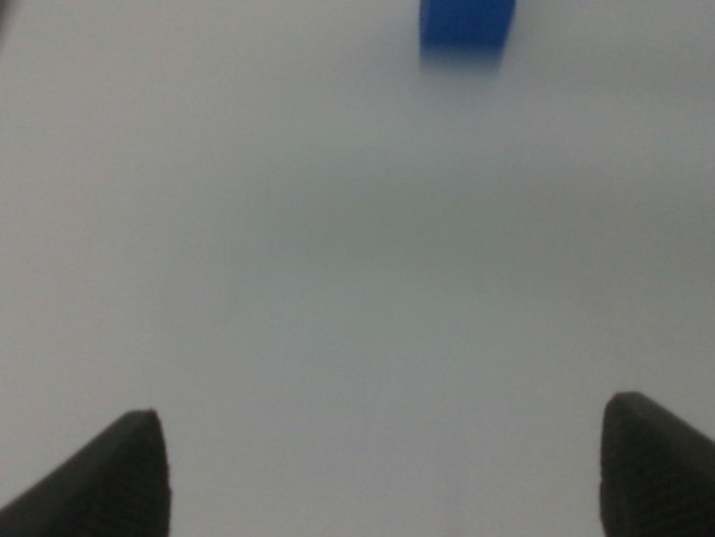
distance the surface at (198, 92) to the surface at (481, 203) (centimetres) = 18.5
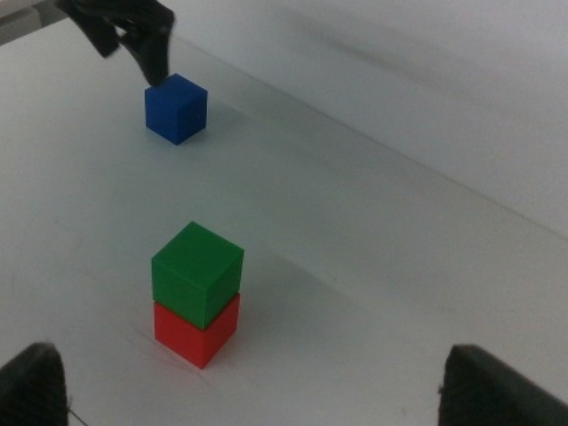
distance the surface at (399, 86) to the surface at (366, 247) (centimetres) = 19.3
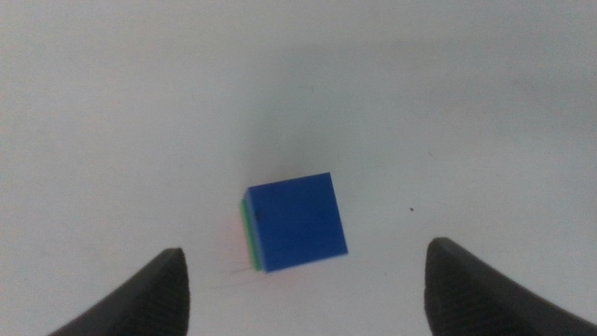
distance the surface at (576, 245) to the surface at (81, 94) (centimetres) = 50.0
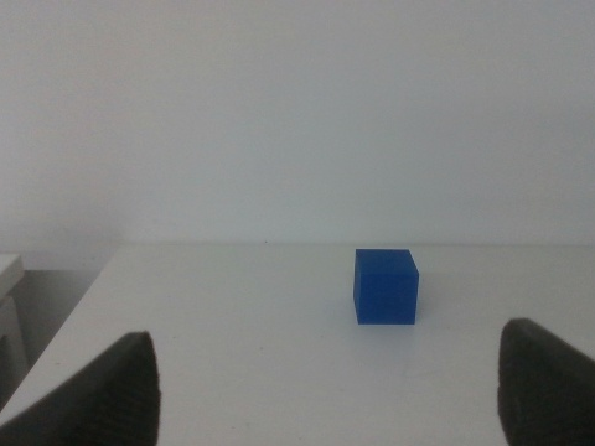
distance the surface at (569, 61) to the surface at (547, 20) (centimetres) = 4.9
